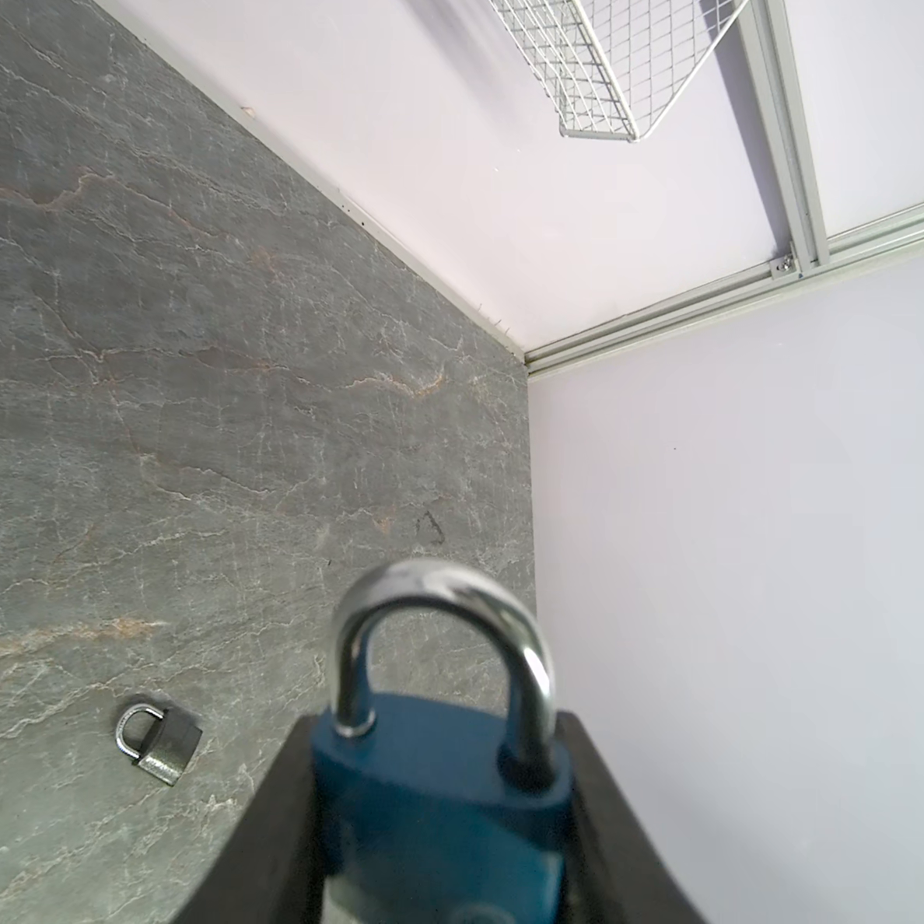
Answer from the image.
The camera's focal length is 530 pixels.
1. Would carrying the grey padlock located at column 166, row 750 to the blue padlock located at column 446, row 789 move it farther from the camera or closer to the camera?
closer
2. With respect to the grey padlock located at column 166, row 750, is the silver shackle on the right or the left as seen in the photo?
right
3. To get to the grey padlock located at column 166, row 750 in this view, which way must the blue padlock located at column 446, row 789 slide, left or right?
left
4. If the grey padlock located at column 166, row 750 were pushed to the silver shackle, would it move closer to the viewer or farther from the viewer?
closer
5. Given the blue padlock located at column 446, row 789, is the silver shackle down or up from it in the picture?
up
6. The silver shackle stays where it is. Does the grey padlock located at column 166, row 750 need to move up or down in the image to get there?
up
